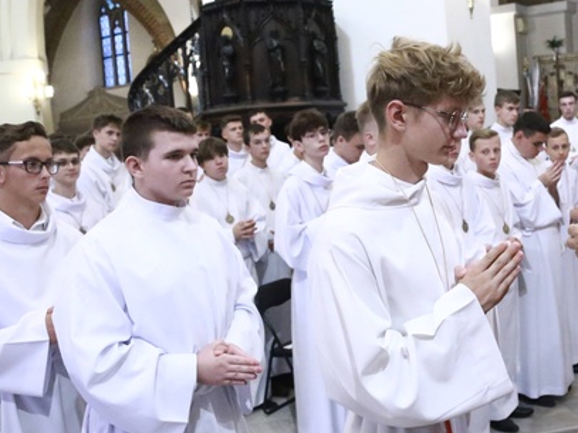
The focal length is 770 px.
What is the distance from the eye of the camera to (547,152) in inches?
252

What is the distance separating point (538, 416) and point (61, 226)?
334 centimetres

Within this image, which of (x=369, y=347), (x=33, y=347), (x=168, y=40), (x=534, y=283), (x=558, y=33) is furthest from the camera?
(x=168, y=40)

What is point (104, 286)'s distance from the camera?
7.69 feet

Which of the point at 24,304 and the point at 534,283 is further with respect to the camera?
the point at 534,283

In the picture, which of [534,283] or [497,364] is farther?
[534,283]

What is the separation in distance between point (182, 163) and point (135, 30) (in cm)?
2283

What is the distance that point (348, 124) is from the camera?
207 inches

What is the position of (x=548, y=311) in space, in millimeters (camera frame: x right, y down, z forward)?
(1815, 667, 5248)

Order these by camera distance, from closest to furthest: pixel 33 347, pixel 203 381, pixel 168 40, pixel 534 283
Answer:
pixel 203 381 < pixel 33 347 < pixel 534 283 < pixel 168 40

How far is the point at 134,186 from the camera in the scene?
103 inches

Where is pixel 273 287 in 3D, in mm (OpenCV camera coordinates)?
(-104, 495, 5428)

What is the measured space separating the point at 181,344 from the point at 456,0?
718 centimetres

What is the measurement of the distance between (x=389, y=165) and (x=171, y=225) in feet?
2.71

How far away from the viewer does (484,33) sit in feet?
29.9

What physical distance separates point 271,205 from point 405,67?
5.04m

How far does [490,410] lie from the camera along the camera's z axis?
460 cm

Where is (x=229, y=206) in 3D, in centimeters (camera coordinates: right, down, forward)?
(-47, -8, 627)

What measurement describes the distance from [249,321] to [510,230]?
10.1 ft

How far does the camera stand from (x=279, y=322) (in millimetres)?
6672

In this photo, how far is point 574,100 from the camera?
8869 mm

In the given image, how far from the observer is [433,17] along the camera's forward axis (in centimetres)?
846

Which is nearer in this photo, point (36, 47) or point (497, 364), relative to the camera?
point (497, 364)
